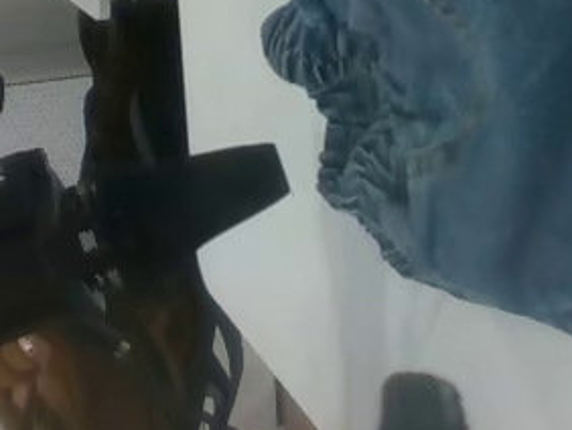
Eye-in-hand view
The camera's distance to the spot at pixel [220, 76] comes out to 74.5 cm.
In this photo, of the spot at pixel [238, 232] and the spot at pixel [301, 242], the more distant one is the spot at pixel [238, 232].
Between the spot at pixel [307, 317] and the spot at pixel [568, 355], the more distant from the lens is the spot at pixel [307, 317].
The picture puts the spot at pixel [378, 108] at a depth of 42.1 cm.
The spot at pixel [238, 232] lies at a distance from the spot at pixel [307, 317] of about 11.0 cm.
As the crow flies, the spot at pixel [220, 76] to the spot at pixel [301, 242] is 13.9 cm.
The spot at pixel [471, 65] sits 34.7 cm from the camera.
